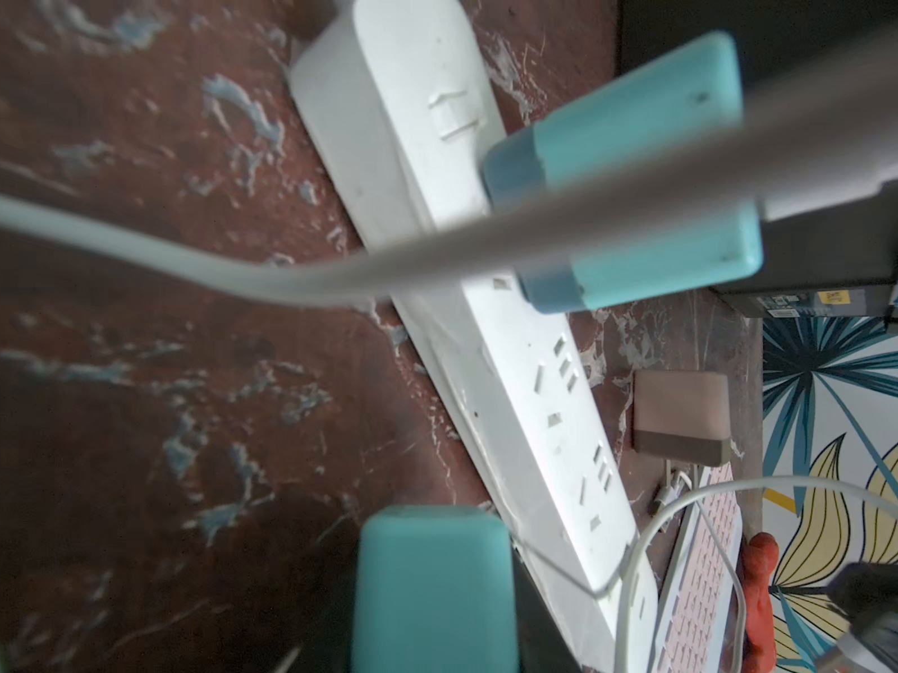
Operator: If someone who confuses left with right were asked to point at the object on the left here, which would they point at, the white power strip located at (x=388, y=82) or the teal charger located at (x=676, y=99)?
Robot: The teal charger
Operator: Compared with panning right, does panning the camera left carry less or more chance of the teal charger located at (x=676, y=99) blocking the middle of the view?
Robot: Less
